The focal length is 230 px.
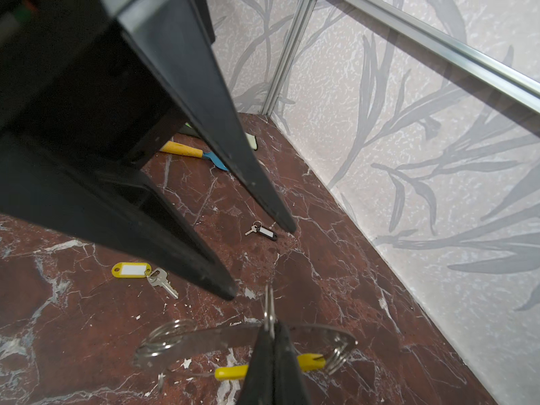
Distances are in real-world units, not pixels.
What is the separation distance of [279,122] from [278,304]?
2.167 ft

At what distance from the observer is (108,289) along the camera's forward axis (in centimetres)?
30.3

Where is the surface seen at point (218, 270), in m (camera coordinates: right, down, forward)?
(-0.020, 0.026, 0.091)

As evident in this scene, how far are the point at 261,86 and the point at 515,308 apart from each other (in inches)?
33.98

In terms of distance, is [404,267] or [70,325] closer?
[70,325]

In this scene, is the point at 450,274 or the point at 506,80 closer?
the point at 506,80

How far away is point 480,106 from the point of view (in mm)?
435

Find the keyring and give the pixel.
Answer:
[200, 340]

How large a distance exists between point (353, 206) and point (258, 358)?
645mm

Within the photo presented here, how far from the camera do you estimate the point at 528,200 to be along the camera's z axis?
400 millimetres

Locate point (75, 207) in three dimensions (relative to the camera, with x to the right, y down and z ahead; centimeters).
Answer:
(-5.4, 0.1, 6.4)

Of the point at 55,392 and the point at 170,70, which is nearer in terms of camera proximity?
the point at 170,70

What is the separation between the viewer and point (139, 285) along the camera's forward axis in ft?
1.049

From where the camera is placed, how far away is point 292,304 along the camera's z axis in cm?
39.3

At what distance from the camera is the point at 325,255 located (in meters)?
0.498

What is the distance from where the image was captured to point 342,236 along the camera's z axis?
0.569 m

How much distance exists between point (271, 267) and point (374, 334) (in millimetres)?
223

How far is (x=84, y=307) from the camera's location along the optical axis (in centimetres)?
28.1
